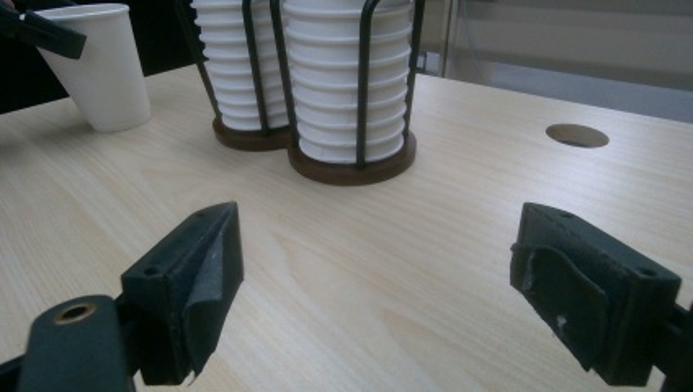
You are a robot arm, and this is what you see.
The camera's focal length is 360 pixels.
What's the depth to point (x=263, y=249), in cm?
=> 21.0 centimetres
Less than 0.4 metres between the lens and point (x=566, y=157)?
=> yes
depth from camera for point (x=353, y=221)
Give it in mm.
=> 227 millimetres
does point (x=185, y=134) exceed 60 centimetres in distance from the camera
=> no
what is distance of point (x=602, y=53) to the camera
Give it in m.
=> 1.342 metres
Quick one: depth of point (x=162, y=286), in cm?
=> 6.1 centimetres
